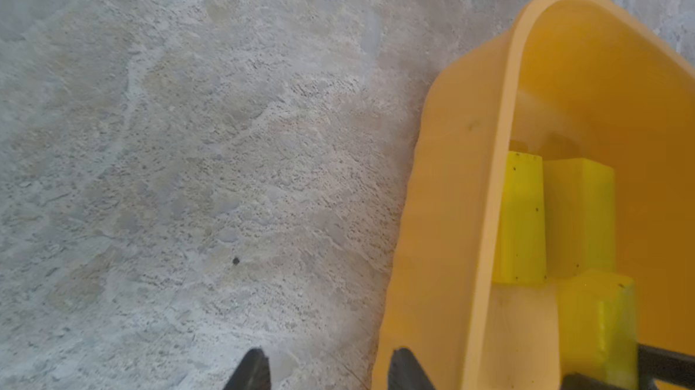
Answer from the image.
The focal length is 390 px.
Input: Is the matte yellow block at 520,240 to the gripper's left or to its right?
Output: right
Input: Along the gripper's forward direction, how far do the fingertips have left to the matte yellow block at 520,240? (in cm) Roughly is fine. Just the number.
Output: 9
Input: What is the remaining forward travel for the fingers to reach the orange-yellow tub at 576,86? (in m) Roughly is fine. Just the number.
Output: 0.14
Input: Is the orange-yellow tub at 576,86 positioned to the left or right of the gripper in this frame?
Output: right
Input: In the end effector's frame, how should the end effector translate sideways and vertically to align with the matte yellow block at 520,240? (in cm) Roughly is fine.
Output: 9 right, then 4 down
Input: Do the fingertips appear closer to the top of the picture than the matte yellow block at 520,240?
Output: no
